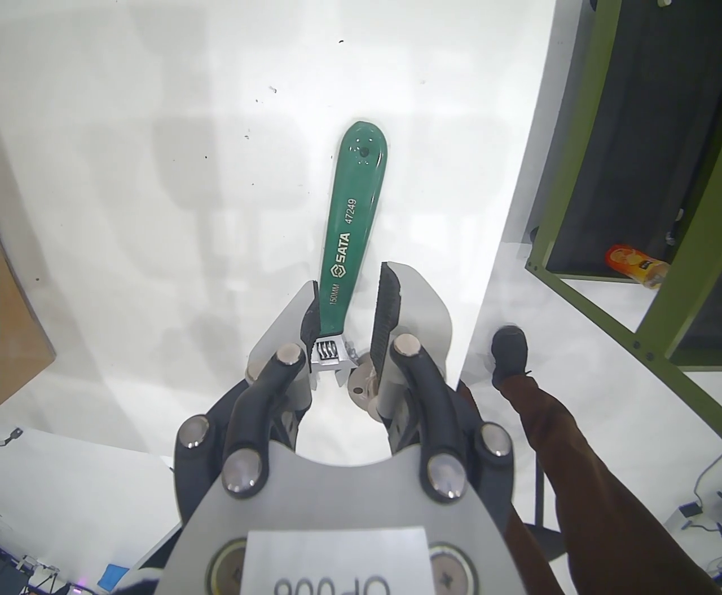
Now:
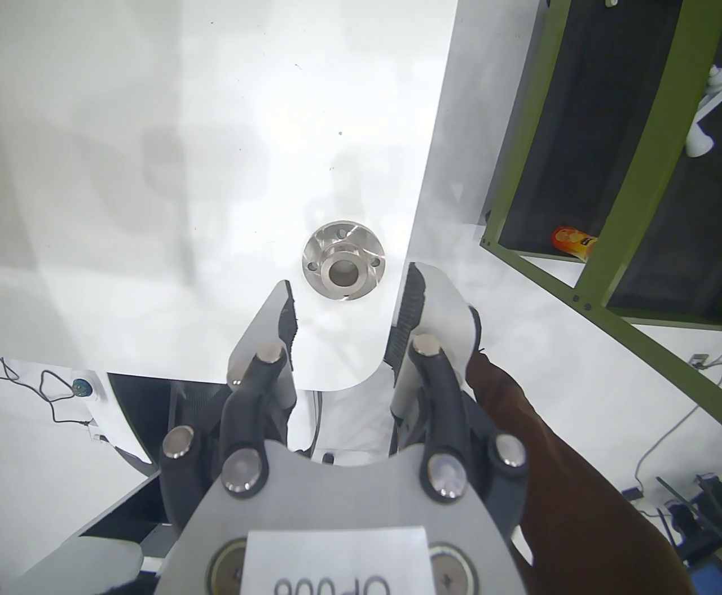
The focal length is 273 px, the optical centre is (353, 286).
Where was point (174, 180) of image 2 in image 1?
[227, 315]
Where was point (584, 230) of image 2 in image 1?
[642, 250]
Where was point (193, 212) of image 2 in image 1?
[247, 340]
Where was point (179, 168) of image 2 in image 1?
[232, 305]
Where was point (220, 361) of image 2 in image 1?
hidden
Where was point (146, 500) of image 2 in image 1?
hidden
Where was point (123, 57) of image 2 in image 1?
[167, 210]
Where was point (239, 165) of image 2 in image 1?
[290, 303]
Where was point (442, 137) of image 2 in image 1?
hidden
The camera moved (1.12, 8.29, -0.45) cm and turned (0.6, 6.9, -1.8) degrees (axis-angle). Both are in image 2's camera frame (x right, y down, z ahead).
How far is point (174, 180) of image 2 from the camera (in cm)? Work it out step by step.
Same point in image 1: (227, 315)
Lens distortion: small
Without the rotation = (227, 315) rotated by (-0.6, -6.9, 1.8) degrees = (183, 315)
Shift in y = 315 - 180 = 135 px
Pixels from centre = 315 - 286 = 29 px
Depth = (focal length · move down - pixels from centre · move ahead) / shift = (273 · 8.29 - 29 · (-0.45)) / 135 = (2263.17 - (-13.05)) / 135 = 2276.22 / 135 = 16.9 cm
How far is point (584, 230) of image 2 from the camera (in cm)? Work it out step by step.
Same point in image 1: (642, 250)
Lens distortion: too large to triangulate
Depth ≈ 68.5 cm
